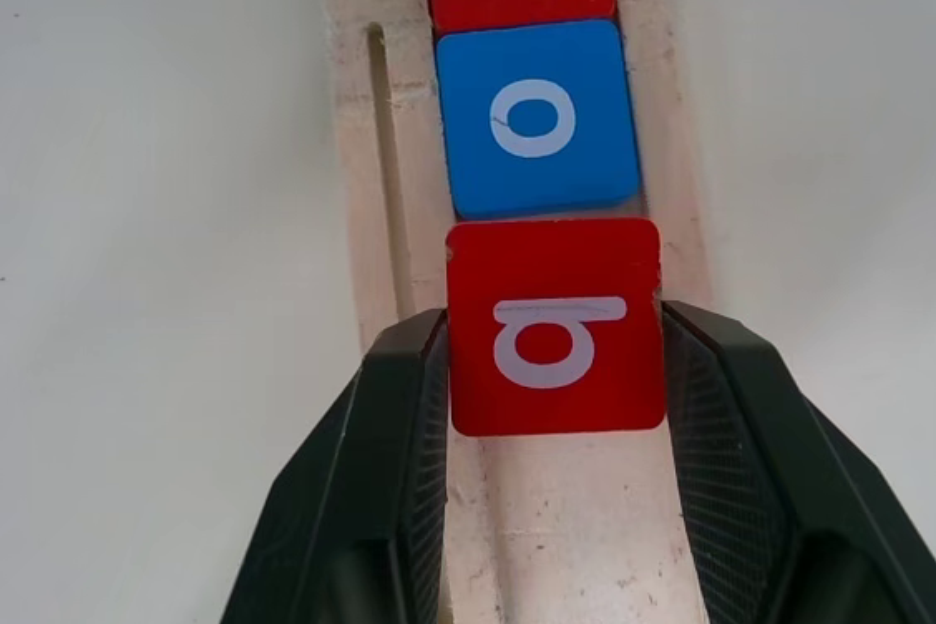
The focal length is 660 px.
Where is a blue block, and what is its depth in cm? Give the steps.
Location: (536, 103)
Endpoints: (445, 129), (630, 109)
Size in the image = sqrt((630 - 445)^2 + (129 - 109)^2) = 186 px
Actual size ≈ 3.1 cm
Depth = focal length * actual size / size in the image = 660 * 3.1 / 186 = 11.0 cm
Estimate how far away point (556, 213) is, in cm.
10.8
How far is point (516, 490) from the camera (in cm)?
11.0
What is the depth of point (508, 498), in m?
0.110
